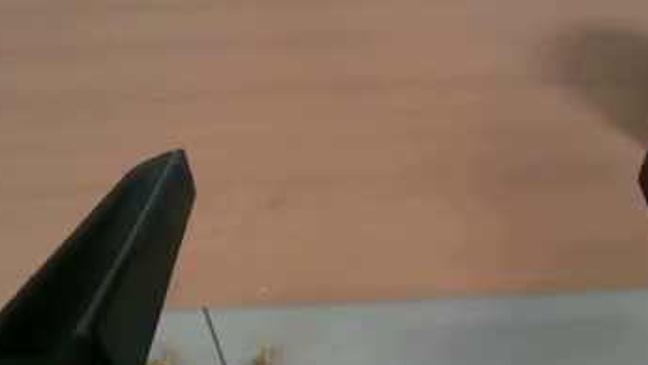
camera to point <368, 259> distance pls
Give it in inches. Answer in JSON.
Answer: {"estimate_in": 17.3}
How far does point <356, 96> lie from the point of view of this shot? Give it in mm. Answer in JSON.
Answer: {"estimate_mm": 601}
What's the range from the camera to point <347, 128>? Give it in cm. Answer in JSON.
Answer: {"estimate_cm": 56.1}
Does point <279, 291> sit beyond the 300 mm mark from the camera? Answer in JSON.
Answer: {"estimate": true}
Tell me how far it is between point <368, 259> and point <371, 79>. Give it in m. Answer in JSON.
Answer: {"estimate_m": 0.246}
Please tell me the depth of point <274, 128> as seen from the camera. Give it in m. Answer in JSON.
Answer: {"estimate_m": 0.568}
